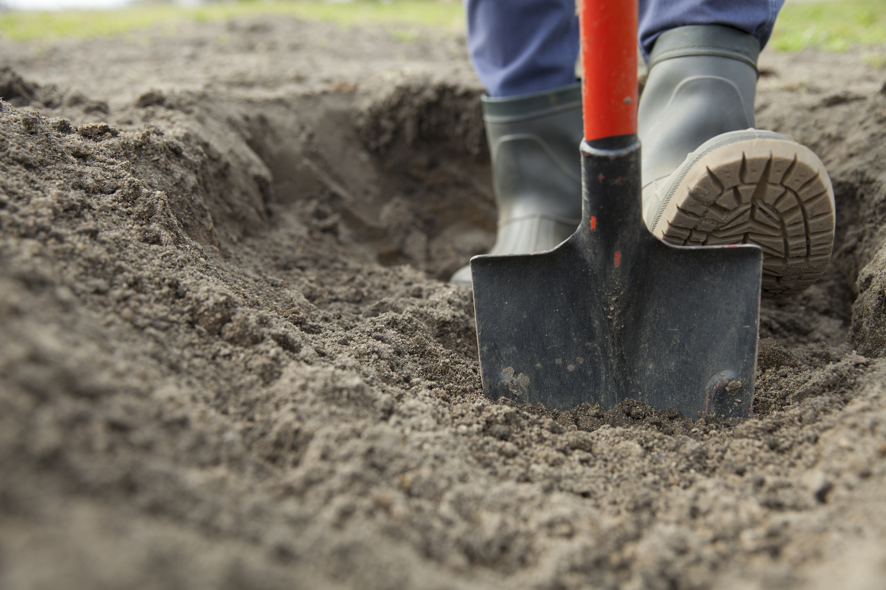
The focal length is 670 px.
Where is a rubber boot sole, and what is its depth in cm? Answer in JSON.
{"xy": [752, 205], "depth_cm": 50.3}
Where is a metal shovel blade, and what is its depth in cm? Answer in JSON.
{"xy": [619, 308], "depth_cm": 52.2}
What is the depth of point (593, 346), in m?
0.530
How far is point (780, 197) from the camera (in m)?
0.493
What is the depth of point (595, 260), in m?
0.516
